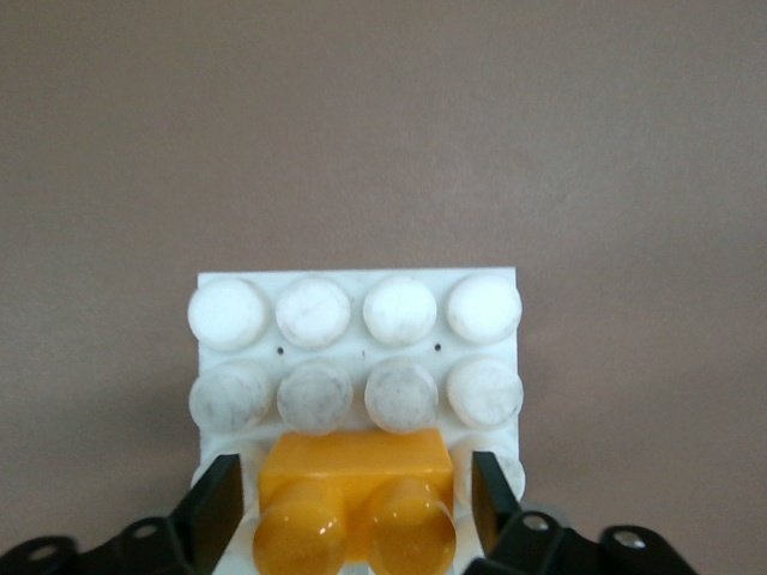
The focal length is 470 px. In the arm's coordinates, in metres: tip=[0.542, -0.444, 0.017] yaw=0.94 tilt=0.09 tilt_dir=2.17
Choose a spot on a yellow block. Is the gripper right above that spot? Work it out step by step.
Yellow block: pixel (356, 503)
Where the gripper would land: (358, 468)
Offset right in the image: about 0.000 m
Offset up in the image: about -0.004 m
Image right, in the arm's axes = (cos(yaw), sin(yaw)) = (cos(0.94), sin(0.94)) = (0.590, 0.808)
Image up, in the arm's axes = (-sin(yaw), cos(yaw)) = (-0.808, 0.590)
Move = offset right * image right + offset up * image up = 0.000 * (0.590, 0.808) + (-0.004) * (-0.808, 0.590) = (0.003, -0.002) m
Goal = tip + move = (0.542, -0.444) + (0.003, -0.002) = (0.545, -0.446) m
Distance to move = sqrt(0.003^2 + (-0.002)^2) = 0.004 m
Lined up (within 0.02 m)? 0.004 < 0.02, so yes
